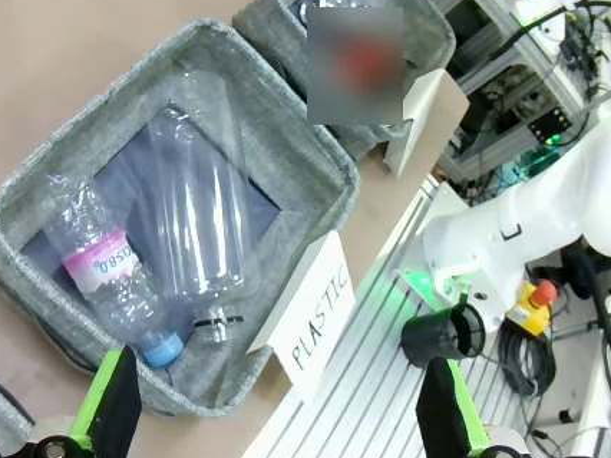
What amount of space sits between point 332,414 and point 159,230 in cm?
36.0

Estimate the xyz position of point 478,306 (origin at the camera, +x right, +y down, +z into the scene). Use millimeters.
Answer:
(285, 124, 818)

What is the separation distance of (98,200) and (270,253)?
17.3 cm

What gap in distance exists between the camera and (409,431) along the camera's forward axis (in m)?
0.722

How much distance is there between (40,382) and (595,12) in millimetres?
2632

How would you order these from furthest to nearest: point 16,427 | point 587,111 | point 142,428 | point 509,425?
point 587,111, point 509,425, point 142,428, point 16,427

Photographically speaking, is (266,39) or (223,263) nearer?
(223,263)

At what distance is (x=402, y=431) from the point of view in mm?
715

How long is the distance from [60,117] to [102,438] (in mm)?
409

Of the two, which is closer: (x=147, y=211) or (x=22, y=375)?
(x=22, y=375)

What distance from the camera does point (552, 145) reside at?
1819mm

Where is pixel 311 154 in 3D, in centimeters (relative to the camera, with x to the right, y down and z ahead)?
(0.7, -7.2, 50.1)

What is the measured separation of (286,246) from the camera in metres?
0.516

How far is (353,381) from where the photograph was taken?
69.6 centimetres

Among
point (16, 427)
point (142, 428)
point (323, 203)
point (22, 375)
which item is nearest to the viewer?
point (16, 427)

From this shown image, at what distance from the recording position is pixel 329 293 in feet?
1.510

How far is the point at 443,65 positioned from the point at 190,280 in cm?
44.9

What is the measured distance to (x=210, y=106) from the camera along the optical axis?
0.504 meters

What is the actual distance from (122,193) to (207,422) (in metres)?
0.217

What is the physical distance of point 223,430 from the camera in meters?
0.433

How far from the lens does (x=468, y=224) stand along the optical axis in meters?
0.779

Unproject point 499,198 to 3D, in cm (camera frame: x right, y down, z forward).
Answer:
(29.5, -4.6, 75.5)

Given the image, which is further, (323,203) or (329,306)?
(323,203)
